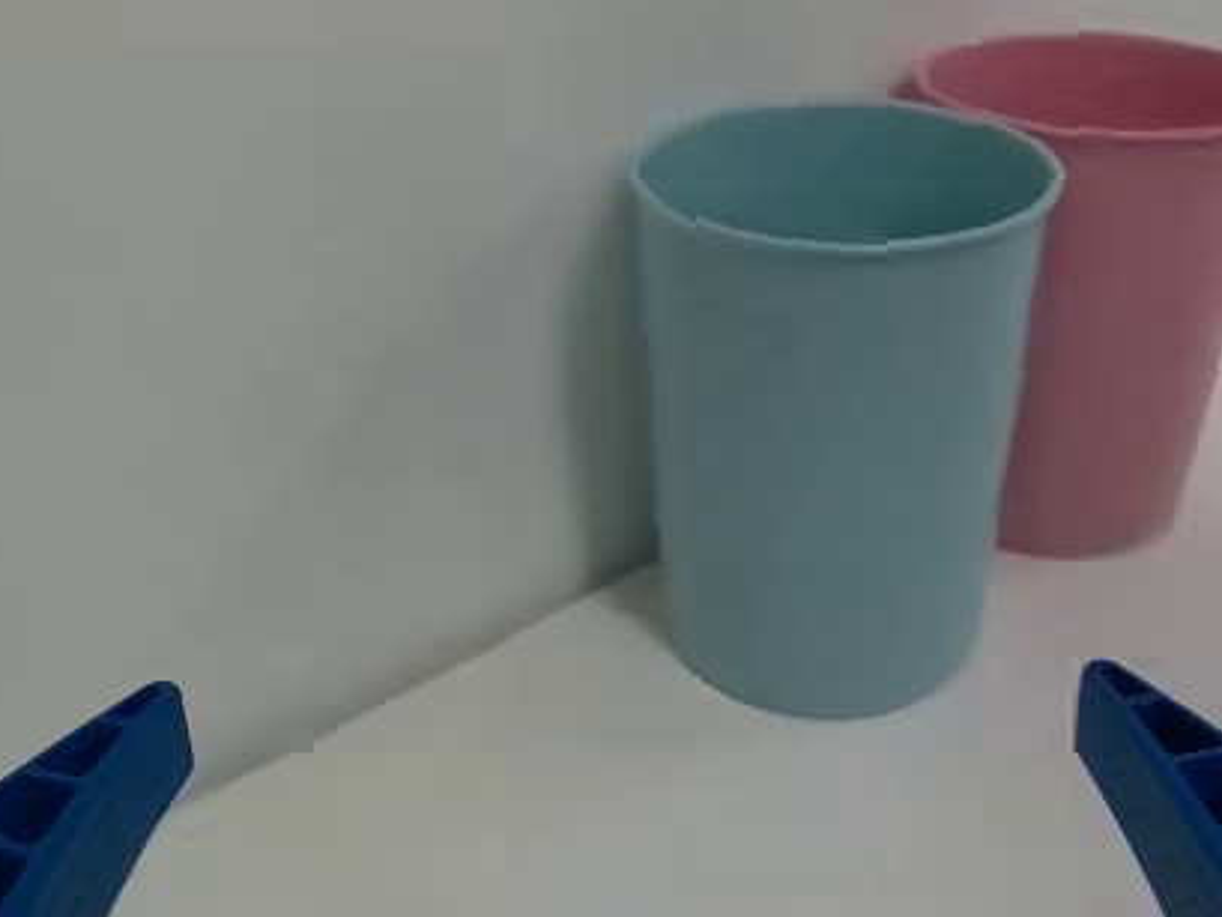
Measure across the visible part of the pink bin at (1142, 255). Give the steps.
Real span ≈ 23.7 cm
Edge pixels: (1090, 33), (1180, 490)
Apparent span = √((1180 - 1090)² + (490 - 33)²) = 466 px
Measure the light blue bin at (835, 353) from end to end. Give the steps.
Real span ≈ 26.3 cm
Edge pixels: (847, 106), (847, 715)
Apparent span = 715 - 106 = 609 px
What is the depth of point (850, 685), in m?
0.490
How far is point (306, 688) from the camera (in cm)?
50.3
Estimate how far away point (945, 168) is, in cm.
49.9
